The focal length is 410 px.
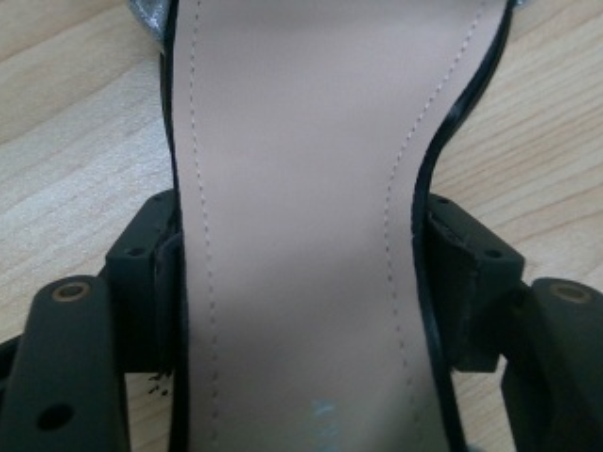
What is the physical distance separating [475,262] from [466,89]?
0.123ft

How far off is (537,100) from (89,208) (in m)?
0.13

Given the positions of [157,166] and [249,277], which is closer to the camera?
[249,277]

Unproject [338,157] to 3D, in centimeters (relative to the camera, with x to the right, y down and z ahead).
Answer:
(0.7, -1.4, 8.6)

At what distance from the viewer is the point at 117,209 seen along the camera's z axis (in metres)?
0.10

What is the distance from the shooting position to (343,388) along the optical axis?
0.08 meters

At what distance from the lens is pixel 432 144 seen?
87mm

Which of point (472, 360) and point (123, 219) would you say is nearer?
point (472, 360)

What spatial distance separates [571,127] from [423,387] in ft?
0.30

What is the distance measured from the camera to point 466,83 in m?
0.09

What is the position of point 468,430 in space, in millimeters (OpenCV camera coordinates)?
(44, 54, 110)

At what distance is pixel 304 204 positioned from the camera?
83mm

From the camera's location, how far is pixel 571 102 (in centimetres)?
12.3

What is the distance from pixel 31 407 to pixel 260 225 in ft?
0.15

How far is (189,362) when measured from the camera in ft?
0.24

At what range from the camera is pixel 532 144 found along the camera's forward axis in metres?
0.12

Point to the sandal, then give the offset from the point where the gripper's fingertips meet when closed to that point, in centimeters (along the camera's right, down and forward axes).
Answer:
[296,189], offset (0.2, -0.3, -2.5)

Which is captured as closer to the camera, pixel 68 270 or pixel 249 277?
pixel 249 277
